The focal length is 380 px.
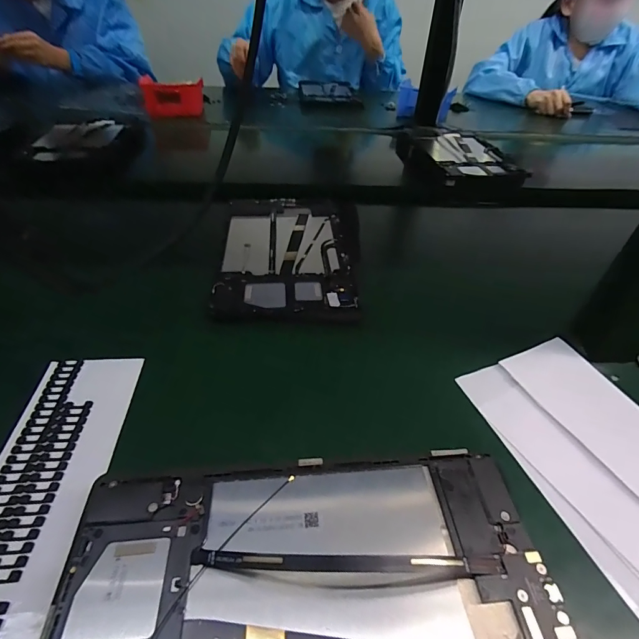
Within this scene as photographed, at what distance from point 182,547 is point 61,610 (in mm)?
56

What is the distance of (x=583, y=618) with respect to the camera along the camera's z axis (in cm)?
20.7

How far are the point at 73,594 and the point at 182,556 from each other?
5.2 centimetres

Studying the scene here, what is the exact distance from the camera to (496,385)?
1.019 ft

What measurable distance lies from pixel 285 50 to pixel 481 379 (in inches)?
45.89

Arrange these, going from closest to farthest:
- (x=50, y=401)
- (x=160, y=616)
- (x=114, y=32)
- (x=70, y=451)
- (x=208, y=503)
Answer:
(x=160, y=616) < (x=208, y=503) < (x=70, y=451) < (x=50, y=401) < (x=114, y=32)

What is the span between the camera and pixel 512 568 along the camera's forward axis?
19.3 cm

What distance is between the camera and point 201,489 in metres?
0.22

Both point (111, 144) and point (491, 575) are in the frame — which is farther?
point (111, 144)

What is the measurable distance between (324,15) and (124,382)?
1.18m

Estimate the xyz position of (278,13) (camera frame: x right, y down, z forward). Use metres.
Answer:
(-0.114, -0.852, 1.047)

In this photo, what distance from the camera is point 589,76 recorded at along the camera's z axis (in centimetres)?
110.8

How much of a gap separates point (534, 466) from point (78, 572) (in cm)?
28.3

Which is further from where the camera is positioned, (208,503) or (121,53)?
(121,53)

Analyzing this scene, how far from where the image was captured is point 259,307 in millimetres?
367

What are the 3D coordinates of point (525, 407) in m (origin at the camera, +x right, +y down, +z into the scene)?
(0.162, 0.069, 0.296)

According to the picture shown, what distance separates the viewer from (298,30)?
42.30 inches

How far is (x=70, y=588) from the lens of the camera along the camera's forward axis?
18.4 cm

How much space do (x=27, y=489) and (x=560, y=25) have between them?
1556mm

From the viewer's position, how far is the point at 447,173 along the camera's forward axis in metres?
0.61

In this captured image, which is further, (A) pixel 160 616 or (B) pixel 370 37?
(B) pixel 370 37

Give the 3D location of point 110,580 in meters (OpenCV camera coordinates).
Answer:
(-0.104, 0.130, 0.187)

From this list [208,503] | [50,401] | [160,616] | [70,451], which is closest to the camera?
[160,616]
